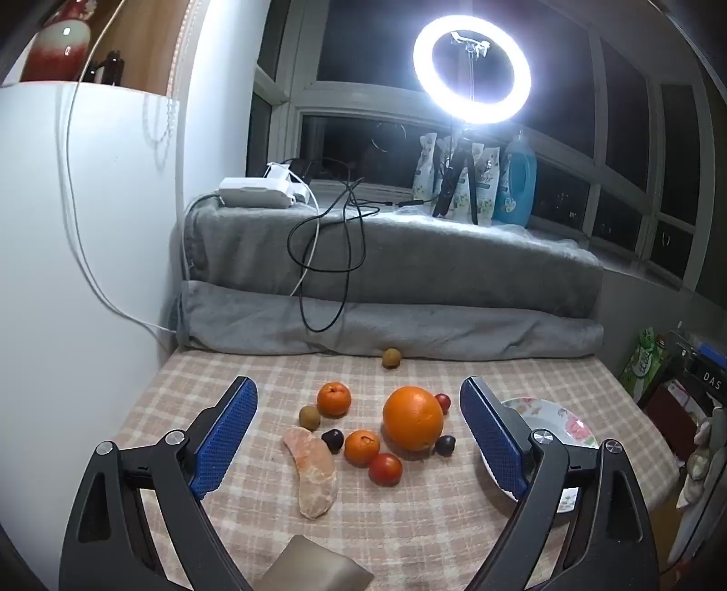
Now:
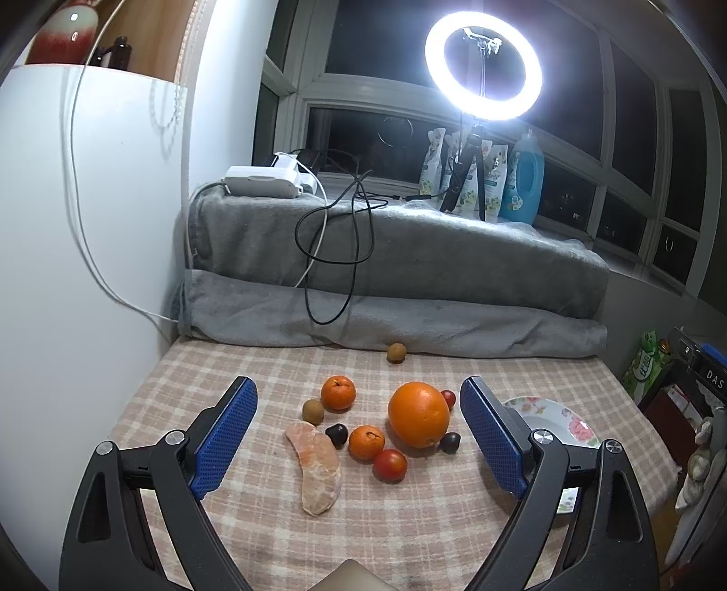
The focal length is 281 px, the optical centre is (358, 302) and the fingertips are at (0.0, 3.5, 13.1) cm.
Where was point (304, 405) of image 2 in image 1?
[301, 411]
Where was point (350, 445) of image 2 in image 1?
[346, 449]
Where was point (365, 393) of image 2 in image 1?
[361, 398]
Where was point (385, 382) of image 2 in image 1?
[380, 387]
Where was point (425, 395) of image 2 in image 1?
[419, 399]
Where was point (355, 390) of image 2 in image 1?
[350, 395]
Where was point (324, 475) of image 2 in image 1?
[320, 479]
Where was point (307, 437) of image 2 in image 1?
[304, 442]
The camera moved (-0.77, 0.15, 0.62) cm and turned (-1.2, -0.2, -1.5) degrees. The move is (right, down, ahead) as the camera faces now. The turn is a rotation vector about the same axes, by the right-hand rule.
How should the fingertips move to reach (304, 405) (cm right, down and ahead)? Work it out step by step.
Match in image 1: (301, 411)
Lens distortion: small
Without the rotation = (301, 411) rotated by (1.2, 0.2, 1.5) degrees = (300, 403)
Shift in x = 300 − 304 = -4 px, too small to triangulate
Depth ≈ 29.8 cm
Right of the camera ≈ -6.1 cm
Down from the camera ≈ 11.6 cm
Offset = (right, down, depth) − fingertips = (-6.1, 11.6, 29.8) − (0.0, 3.5, 13.1) = (-6.1, 8.1, 16.7) cm
Between the fingers? no
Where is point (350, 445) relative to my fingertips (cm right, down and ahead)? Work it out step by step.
Match in image 1: (346, 449)
Lens distortion: too large to triangulate
Depth ≈ 25.6 cm
Right of the camera ≈ -0.8 cm
Down from the camera ≈ 14.4 cm
Offset = (right, down, depth) − fingertips = (-0.8, 14.4, 25.6) − (0.0, 3.5, 13.1) = (-0.8, 10.9, 12.5) cm
Between the fingers? no
